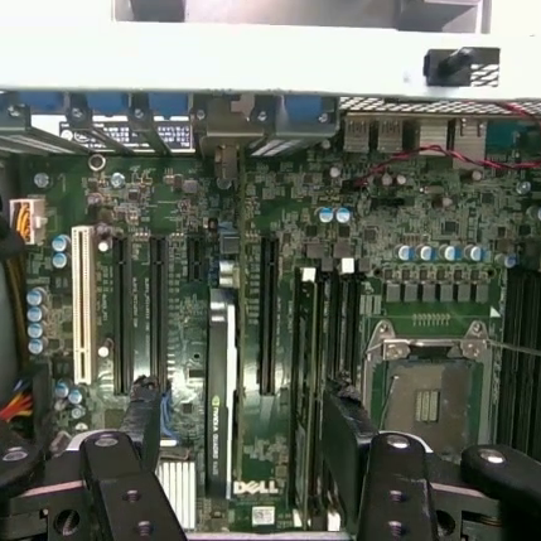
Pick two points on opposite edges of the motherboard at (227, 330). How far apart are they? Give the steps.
Physical span ≈ 27.2 cm
Edge pixels: (30, 345), (506, 310)
Apparent span = sqrt((506 - 30)^2 + (345 - 310)^2) = 477 px
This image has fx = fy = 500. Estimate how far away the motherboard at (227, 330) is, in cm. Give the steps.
Distance = focal length * physical span / apparent span = 500 * 27.2 / 477 = 28.5 cm
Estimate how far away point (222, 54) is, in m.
0.123
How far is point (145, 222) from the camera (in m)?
0.276
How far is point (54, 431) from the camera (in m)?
0.281
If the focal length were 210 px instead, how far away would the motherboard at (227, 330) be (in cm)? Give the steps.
Distance = focal length * physical span / apparent span = 210 * 27.2 / 477 = 12.0 cm
